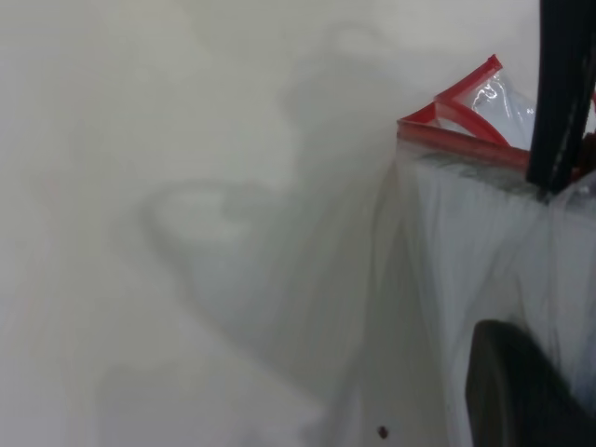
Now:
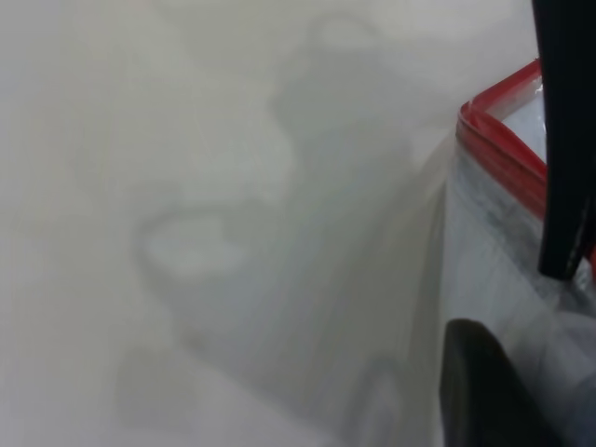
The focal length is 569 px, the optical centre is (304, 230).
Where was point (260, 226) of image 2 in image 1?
[275, 206]
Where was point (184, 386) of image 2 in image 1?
[202, 341]
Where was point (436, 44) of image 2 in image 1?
[441, 58]
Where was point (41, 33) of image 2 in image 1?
[78, 21]
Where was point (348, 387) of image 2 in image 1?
[352, 352]
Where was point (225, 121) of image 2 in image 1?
[246, 111]
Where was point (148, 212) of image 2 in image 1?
[172, 186]
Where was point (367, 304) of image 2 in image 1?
[371, 281]
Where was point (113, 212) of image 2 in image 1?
[140, 184]
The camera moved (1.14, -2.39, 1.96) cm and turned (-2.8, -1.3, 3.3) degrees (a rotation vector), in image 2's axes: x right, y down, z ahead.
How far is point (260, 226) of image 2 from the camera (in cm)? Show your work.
In image 1: (275, 206)
Lens distortion: small
Corrected for the turn = (275, 206) rotated by (2.8, 1.3, -3.3) degrees = (286, 179)
Shift in y = 179 - 226 = -47 px
Pixels from centre = 179 - 230 = -51 px
Depth = (focal length · move down - pixels from centre · move ahead) / shift = (569 · (-2.39) - (-51) · 1.96) / (-47) = (-1359.91 - (-99.96)) / (-47) = -1259.95 / (-47) = 26.8 cm
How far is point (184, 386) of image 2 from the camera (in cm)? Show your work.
In image 1: (202, 341)
Lens distortion: small
Corrected for the turn = (202, 341) rotated by (2.8, 1.3, -3.3) degrees = (222, 317)
Shift in y = 317 - 386 = -69 px
Pixels from centre = 317 - 230 = 87 px
Depth = (focal length · move down - pixels from centre · move ahead) / shift = (569 · (-2.39) - 87 · 1.96) / (-69) = (-1359.91 - 170.52) / (-69) = -1530.43 / (-69) = 22.2 cm
